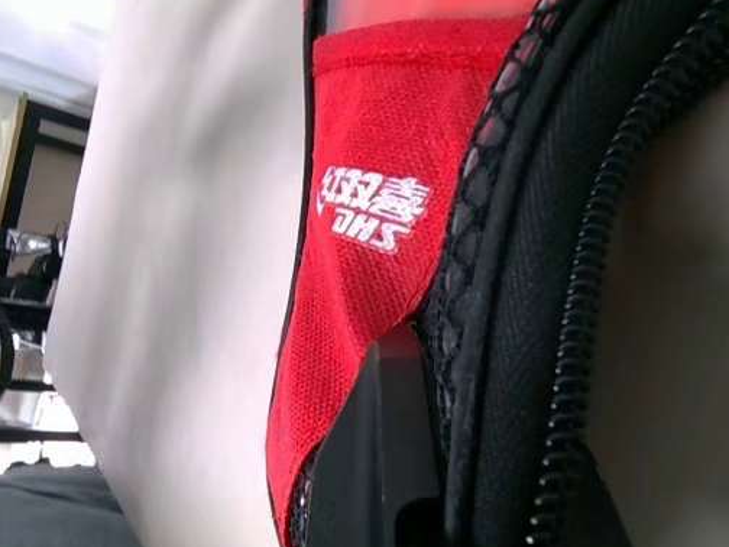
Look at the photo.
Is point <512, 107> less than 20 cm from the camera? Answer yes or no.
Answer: Yes
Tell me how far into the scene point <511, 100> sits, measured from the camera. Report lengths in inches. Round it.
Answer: 3 in
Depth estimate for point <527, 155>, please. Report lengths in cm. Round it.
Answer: 7 cm
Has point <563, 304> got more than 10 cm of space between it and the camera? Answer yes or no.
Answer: No
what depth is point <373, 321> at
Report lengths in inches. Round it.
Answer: 4 in
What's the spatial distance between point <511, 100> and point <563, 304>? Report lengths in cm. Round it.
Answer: 3 cm
